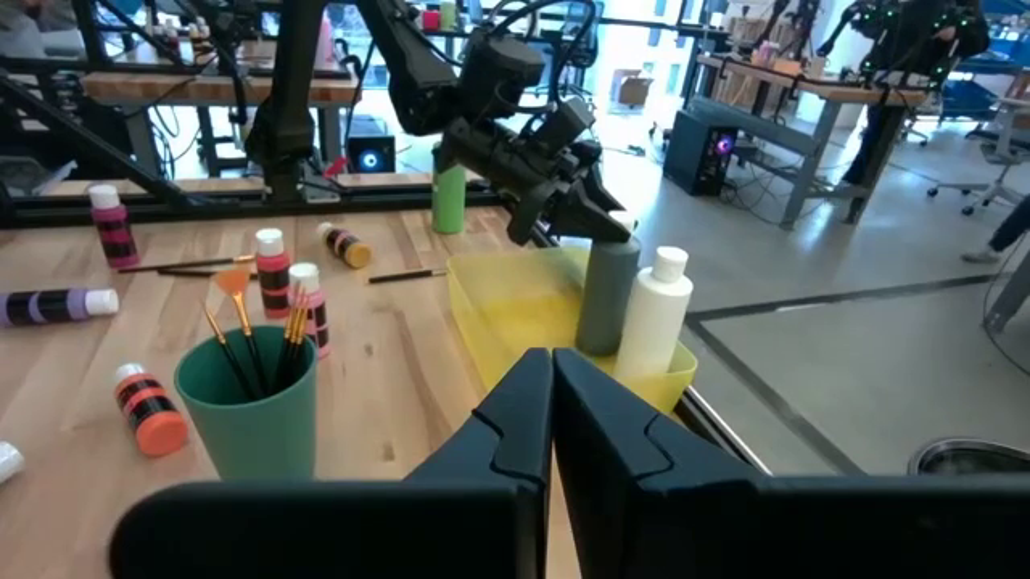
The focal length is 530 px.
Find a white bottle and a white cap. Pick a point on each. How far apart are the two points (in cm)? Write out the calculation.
White bottle: pixel (663, 288), depth ≈ 45.1 cm
White cap: pixel (670, 258), depth ≈ 44.7 cm
Gap in the image plane ≈ 2.6 cm
Depth gap = 45.1 − 44.7 = 0.4 cm
Straight-line distance = √(gap in the image plane² + depth gap²) = √(2.6² + 0.4²) = 2.6 cm
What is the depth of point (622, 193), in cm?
348.4
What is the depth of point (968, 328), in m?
2.34
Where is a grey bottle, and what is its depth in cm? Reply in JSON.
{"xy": [613, 266], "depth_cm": 52.1}
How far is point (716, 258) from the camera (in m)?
2.75
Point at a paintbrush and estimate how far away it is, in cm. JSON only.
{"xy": [219, 336], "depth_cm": 36.4}
